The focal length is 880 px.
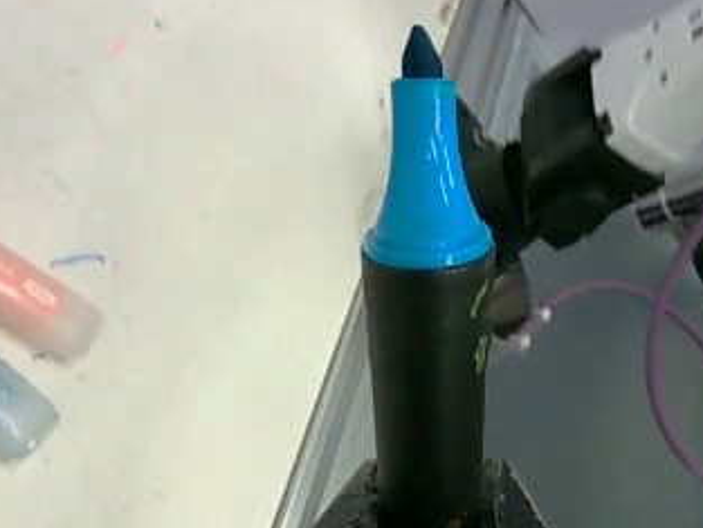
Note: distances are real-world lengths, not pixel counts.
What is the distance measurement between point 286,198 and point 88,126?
11.4cm

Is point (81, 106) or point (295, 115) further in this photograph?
point (295, 115)

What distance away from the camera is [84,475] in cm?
34.4

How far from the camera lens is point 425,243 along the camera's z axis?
10.2 cm

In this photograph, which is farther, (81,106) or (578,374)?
(578,374)

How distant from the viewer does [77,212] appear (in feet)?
1.25

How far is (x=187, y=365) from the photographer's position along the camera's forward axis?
15.61 inches

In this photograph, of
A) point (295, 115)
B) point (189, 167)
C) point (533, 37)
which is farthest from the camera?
point (533, 37)

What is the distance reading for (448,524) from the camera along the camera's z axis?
0.11 meters

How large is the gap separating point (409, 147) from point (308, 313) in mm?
362

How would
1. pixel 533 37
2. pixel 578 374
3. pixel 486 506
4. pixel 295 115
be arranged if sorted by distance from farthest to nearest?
pixel 533 37, pixel 578 374, pixel 295 115, pixel 486 506

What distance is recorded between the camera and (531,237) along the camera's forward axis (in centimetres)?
52.4

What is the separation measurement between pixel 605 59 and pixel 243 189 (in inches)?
7.91

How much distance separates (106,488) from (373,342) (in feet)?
0.88

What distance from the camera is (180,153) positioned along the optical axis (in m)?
0.43

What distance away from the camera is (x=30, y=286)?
33.8 centimetres

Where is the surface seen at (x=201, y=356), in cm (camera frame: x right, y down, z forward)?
(-6.5, 4.1, 40.3)

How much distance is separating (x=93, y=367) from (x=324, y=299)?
146 mm

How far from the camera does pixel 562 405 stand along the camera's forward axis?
2.052ft

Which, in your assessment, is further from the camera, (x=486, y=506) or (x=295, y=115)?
(x=295, y=115)

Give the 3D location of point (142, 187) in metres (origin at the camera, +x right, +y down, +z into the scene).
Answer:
(-0.090, -0.033, 0.409)

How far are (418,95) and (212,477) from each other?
1.017 feet

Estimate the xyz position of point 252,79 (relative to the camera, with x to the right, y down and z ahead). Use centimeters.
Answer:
(-5.1, -9.7, 48.8)
